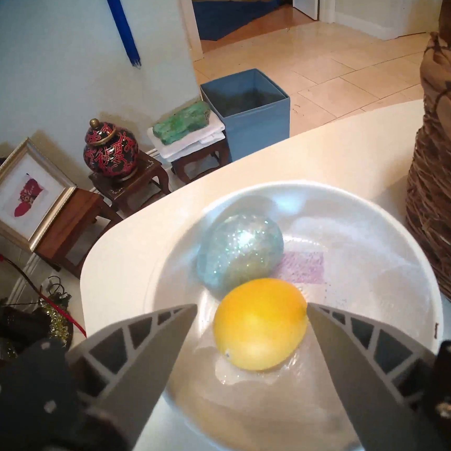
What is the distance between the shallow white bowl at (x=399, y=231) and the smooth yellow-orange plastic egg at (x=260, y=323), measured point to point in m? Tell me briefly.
About 0.083 m apart.
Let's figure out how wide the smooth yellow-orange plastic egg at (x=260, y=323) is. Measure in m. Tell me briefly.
roughly 0.045 m
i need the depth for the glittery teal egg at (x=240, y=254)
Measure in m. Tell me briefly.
0.133 m.
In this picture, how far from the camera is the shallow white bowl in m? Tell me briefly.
About 0.125 m.
